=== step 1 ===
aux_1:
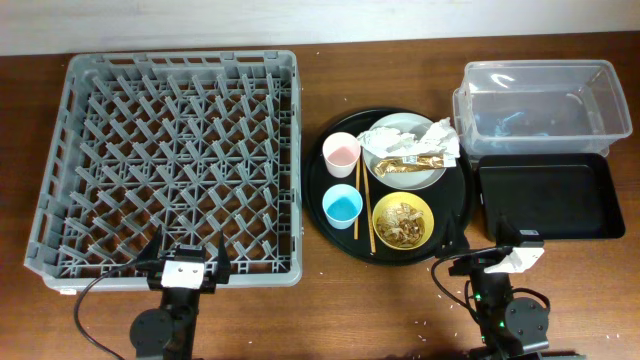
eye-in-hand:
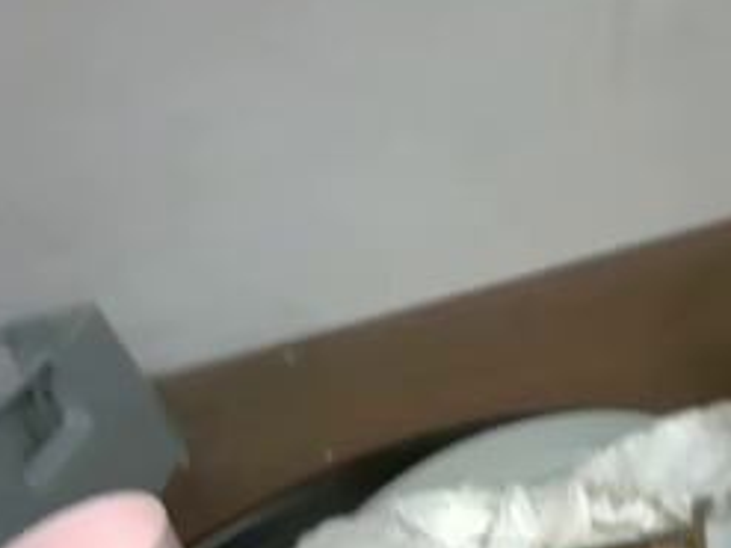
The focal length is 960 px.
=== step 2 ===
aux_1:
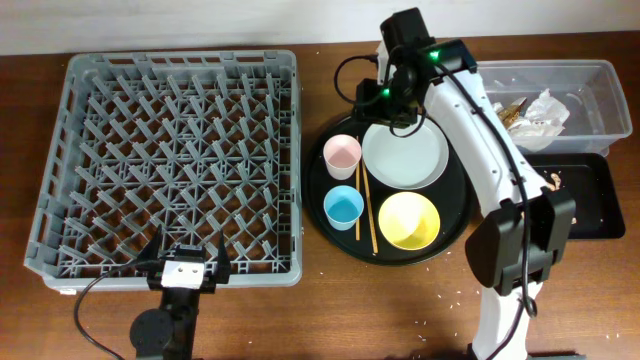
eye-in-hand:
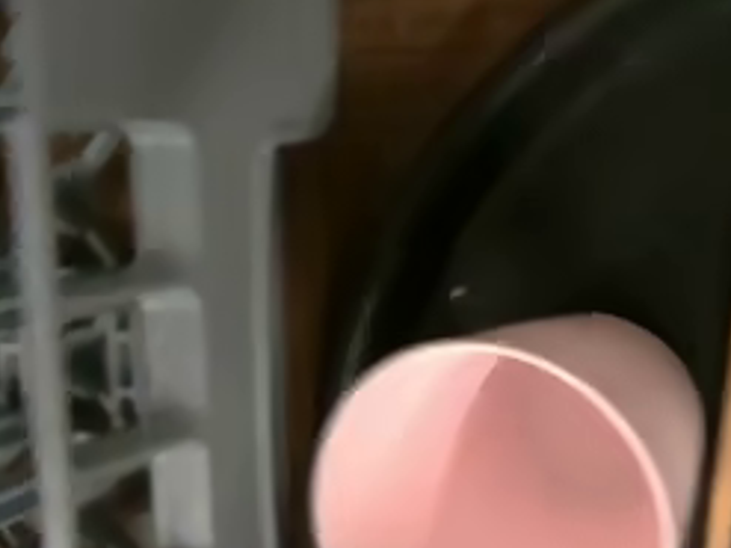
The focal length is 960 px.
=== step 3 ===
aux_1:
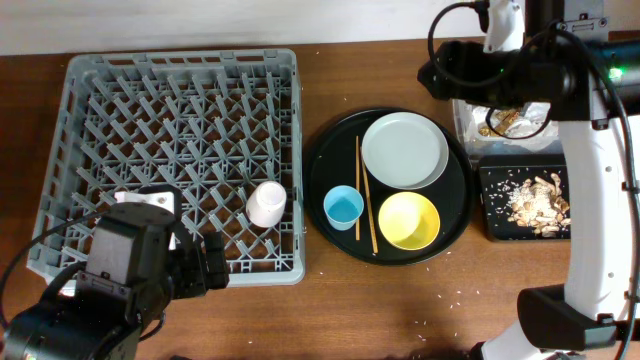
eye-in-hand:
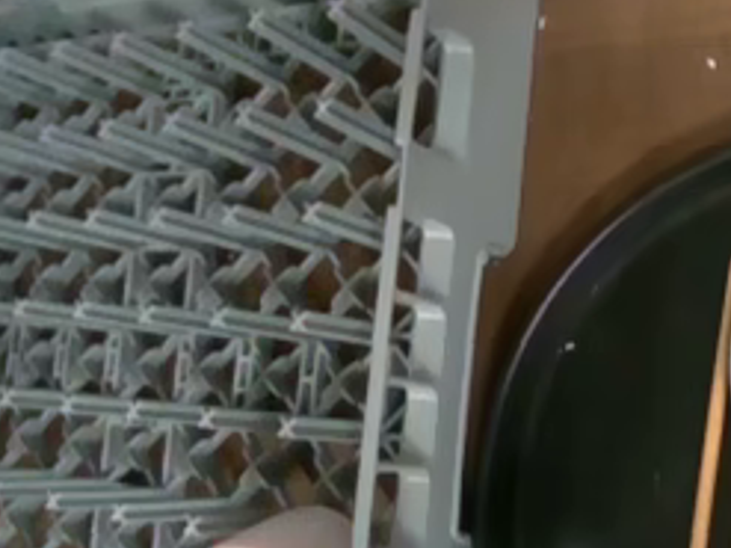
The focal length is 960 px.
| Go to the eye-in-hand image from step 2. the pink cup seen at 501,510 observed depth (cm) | 24.2 |
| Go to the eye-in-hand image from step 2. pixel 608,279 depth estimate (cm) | 25.1 |
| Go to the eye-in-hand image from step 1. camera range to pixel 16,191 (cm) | 68.6 |
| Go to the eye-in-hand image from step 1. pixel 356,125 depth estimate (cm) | 62.0 |
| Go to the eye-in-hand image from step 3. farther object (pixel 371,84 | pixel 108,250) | pixel 108,250 |
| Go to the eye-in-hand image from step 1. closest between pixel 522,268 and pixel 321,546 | pixel 321,546 |
